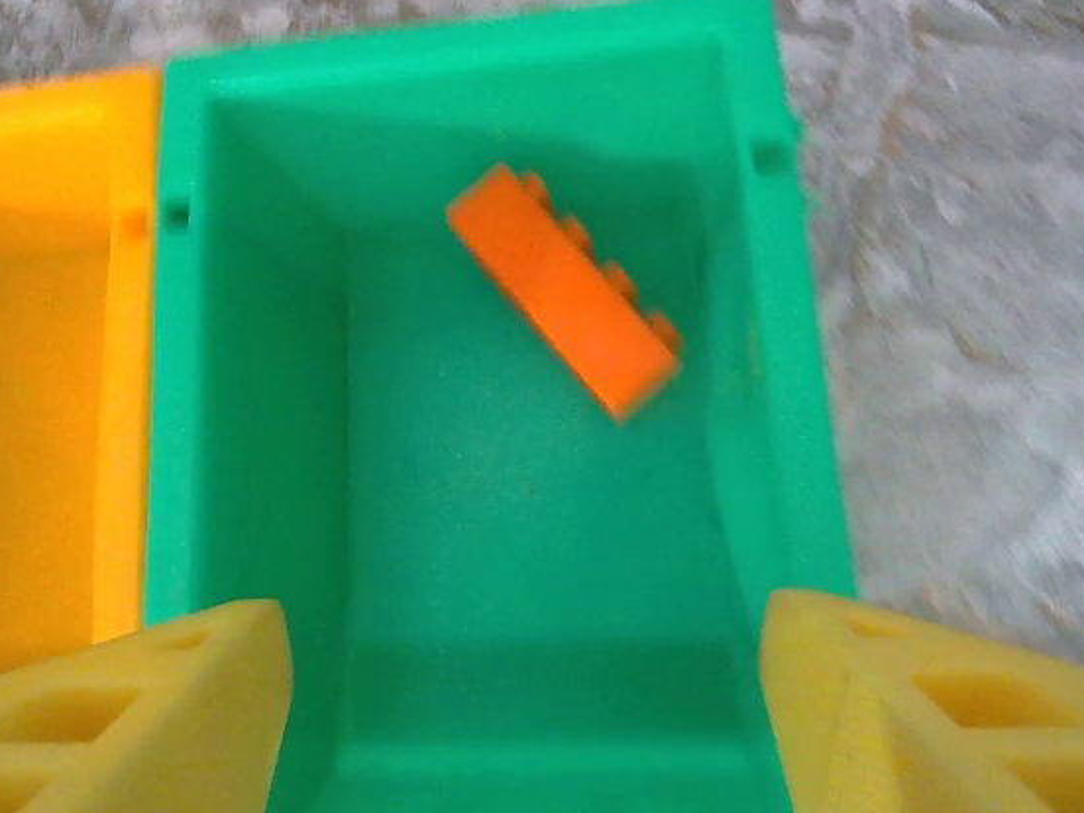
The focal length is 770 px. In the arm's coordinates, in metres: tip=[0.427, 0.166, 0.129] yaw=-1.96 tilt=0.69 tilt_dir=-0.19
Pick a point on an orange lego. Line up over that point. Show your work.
Orange lego: at (578, 301)
Spot straight below the gripper: (594, 574)
Gap right in the picture ~ 0.001 m
Gap up in the picture ~ 0.063 m
Picture right, in the arm's axes = (cos(yaw), sin(yaw)) = (cos(-1.96), sin(-1.96)) = (-0.379, -0.925)
Picture up, in the arm's axes = (-sin(yaw), cos(yaw)) = (0.925, -0.379)
Move = gap right * picture right + gap up * picture up = 0.001 * (-0.379, -0.925) + 0.063 * (0.925, -0.379) = (0.058, -0.025) m
Target = tip + move = (0.427, 0.166) + (0.058, -0.025) = (0.485, 0.141) m
Distance to move = sqrt(0.058**2 + (-0.025)**2) = 0.063 m
Lined up to begin with (within 0.02 m)? 0.063 >= 0.02, so no
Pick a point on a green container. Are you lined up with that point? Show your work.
Green container: at (521, 582)
Spot straight below the gripper: (594, 574)
Gap right in the picture ~ -0.019 m
Gap up in the picture ~ -0.002 m
Picture right, in the arm's axes = (cos(yaw), sin(yaw)) = (cos(-1.96), sin(-1.96)) = (-0.379, -0.925)
Picture up, in the arm's axes = (-sin(yaw), cos(yaw)) = (0.925, -0.379)
Move = gap right * picture right + gap up * picture up = -0.019 * (-0.379, -0.925) + (-0.002) * (0.925, -0.379) = (0.005, 0.018) m
Target = tip + move = (0.427, 0.166) + (0.005, 0.018) = (0.432, 0.184) m
Distance to move = sqrt(0.005**2 + 0.018**2) = 0.019 m
Lined up (within 0.02 m)? 0.019 < 0.02, so yes
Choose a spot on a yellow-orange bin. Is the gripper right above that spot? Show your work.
Yellow-orange bin: at (18, 185)
Spot straight below the gripper: (594, 574)
Gap right in the picture ~ -0.130 m
Gap up in the picture ~ 0.094 m
Picture right, in the arm's axes = (cos(yaw), sin(yaw)) = (cos(-1.96), sin(-1.96)) = (-0.379, -0.925)
Picture up, in the arm's axes = (-sin(yaw), cos(yaw)) = (0.925, -0.379)
Move = gap right * picture right + gap up * picture up = -0.130 * (-0.379, -0.925) + 0.094 * (0.925, -0.379) = (0.136, 0.085) m
Target = tip + move = (0.427, 0.166) + (0.136, 0.085) = (0.563, 0.251) m
Distance to move = sqrt(0.136**2 + 0.085**2) = 0.160 m
Lined up (within 0.02 m)? 0.160 >= 0.02, so no
